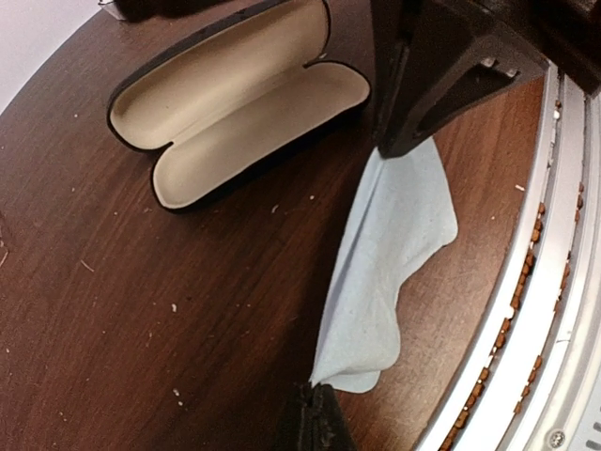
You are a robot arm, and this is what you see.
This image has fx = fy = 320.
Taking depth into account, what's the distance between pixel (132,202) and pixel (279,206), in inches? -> The direct distance between pixel (132,202) and pixel (279,206) works out to 4.5 inches.
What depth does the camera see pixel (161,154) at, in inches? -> The z-distance from the camera to pixel (161,154) is 7.7 inches.
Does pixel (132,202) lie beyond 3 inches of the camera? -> Yes.
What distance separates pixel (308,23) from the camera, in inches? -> By my estimate, pixel (308,23) is 7.0 inches from the camera.
